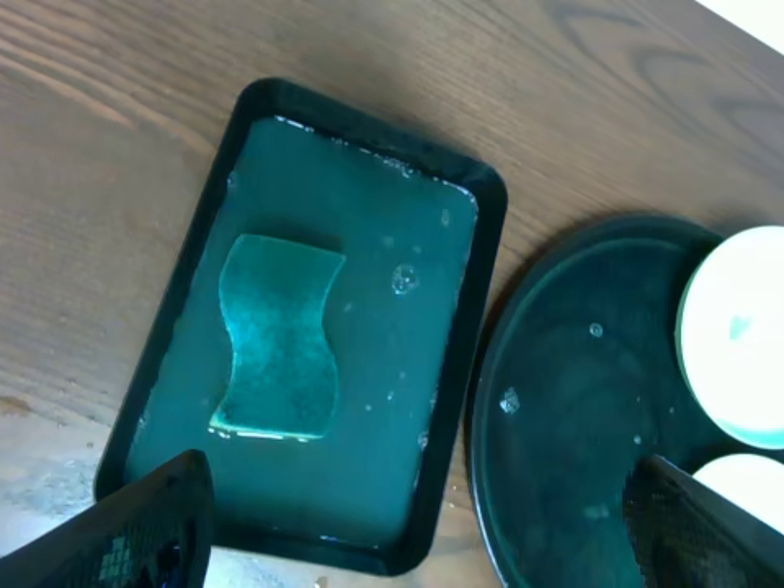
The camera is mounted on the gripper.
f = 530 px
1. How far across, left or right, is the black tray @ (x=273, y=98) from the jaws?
My estimate is 9.6 centimetres left.
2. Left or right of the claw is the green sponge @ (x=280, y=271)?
left
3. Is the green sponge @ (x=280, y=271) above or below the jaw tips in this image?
The green sponge @ (x=280, y=271) appears above the jaw tips in the image.
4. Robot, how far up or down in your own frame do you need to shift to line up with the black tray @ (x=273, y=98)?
The black tray @ (x=273, y=98) is 3.5 centimetres up.
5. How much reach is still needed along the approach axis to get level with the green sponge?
22.0 centimetres in the pointing direction.
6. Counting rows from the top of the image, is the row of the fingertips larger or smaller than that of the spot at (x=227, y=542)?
The row number is smaller for the fingertips.
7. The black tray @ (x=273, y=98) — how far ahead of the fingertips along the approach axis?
29.3 centimetres more.
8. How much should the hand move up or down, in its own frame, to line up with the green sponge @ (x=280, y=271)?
You'd move 5.6 centimetres down.
